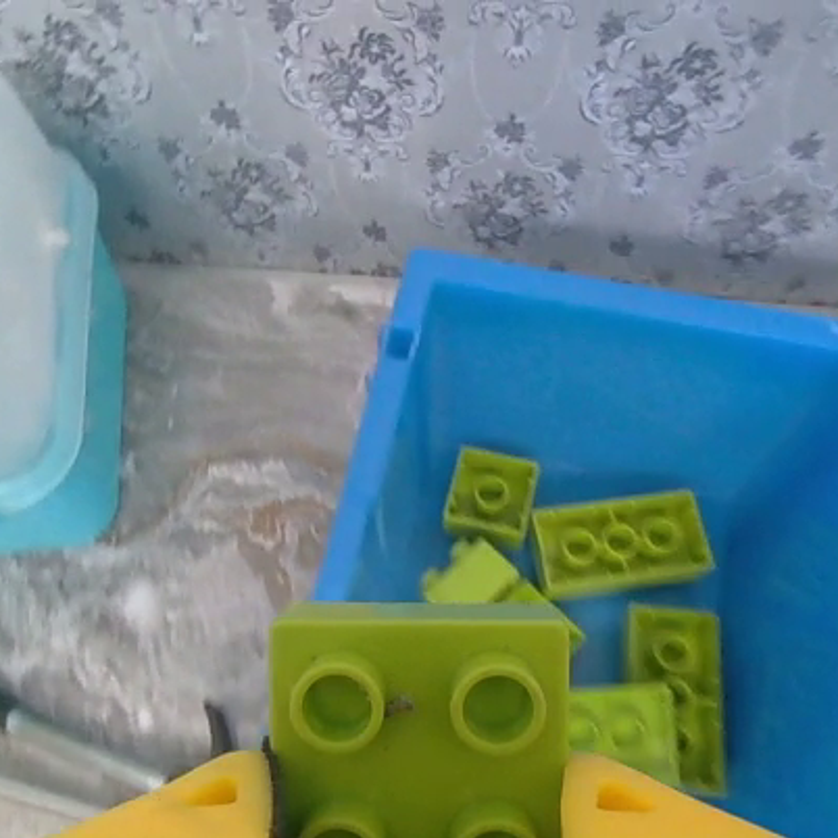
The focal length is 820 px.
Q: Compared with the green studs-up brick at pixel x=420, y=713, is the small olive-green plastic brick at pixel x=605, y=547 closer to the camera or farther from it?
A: Farther
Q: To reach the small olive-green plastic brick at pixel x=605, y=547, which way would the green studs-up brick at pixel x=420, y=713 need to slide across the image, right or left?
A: Right
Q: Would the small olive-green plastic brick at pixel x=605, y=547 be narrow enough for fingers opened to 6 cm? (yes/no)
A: Yes
